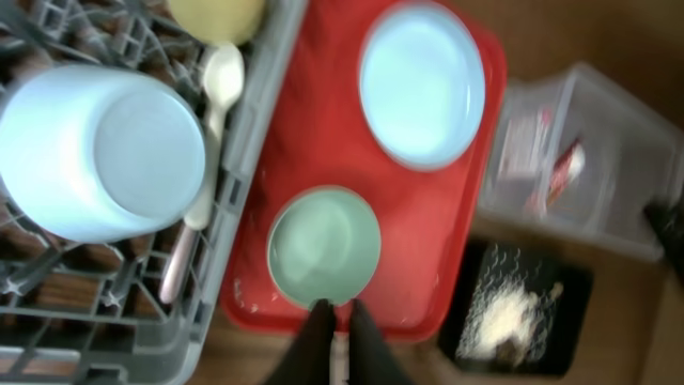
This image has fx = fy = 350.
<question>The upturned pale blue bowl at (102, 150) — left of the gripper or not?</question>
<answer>yes</answer>
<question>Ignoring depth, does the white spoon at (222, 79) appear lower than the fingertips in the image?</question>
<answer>no</answer>
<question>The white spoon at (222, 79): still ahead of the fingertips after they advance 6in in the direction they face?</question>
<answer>yes</answer>
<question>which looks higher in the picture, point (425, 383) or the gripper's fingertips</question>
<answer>the gripper's fingertips</answer>
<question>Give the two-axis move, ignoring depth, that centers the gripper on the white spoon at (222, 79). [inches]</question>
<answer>4.0 to the left / 1.2 up</answer>
